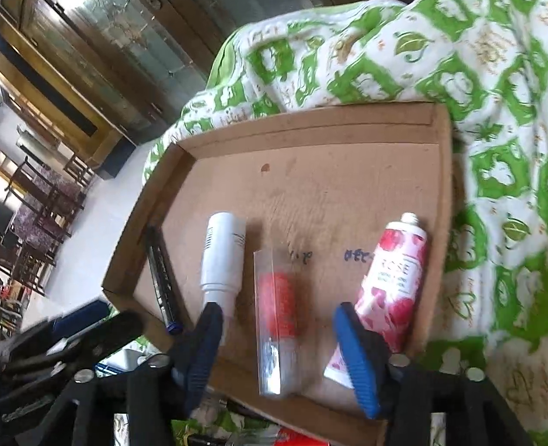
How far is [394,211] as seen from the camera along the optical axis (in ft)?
0.582

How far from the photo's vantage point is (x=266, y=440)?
134 mm

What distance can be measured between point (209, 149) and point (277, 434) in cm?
31.0

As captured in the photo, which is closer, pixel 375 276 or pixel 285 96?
pixel 375 276

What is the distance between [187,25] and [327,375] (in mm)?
1485

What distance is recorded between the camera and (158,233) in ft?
1.023

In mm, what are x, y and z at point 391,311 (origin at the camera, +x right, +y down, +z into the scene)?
(65, 48, 132)

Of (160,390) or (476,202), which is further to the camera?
(476,202)

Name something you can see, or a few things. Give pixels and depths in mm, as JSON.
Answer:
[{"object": "rose hand-cream tube", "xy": [396, 280], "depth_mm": 135}, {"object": "black marker", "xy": [161, 276], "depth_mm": 256}, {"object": "shallow cardboard tray", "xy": [307, 119], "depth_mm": 226}, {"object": "white bottle", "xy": [223, 254], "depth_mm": 200}, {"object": "red candle", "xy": [276, 294], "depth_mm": 171}]

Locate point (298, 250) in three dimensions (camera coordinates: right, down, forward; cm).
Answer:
(1.9, 2.1, 20.0)

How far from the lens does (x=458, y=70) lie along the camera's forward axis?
0.124 metres

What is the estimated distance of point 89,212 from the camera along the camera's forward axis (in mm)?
2329

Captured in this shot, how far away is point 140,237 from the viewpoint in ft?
0.995

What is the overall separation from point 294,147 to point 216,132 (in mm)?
96

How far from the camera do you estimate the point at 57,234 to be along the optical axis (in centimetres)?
243.5

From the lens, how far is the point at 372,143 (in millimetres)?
213

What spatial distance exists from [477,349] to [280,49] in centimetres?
28.5

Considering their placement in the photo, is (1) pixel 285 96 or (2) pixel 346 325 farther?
(1) pixel 285 96
